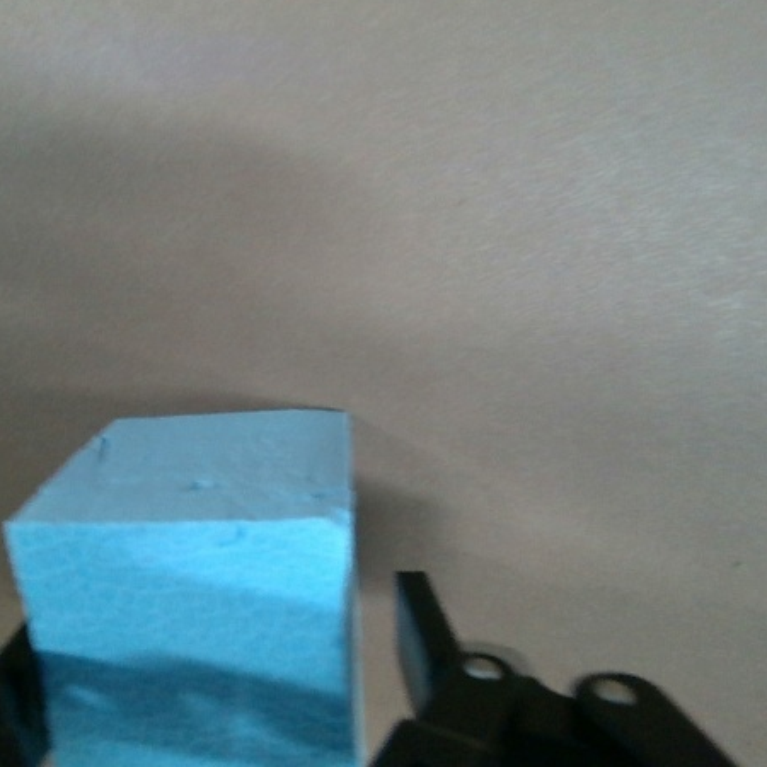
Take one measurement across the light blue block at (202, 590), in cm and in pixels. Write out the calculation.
Physical size ≈ 5.9 cm
Edges: (20, 595), (353, 587)
Size in the image = √((353 − 20)² + (595 − 587)²) = 333 px
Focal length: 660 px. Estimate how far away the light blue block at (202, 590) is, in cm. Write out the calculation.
Distance from the camera = focal length × physical size / size in the image = 660 × 5.9 / 333 = 11.7 cm
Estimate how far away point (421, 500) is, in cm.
18.4
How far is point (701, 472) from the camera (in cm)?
17.5
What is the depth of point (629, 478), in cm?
17.7
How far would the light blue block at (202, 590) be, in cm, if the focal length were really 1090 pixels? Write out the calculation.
Distance from the camera = focal length × physical size / size in the image = 1090 × 5.9 / 333 = 19.3 cm
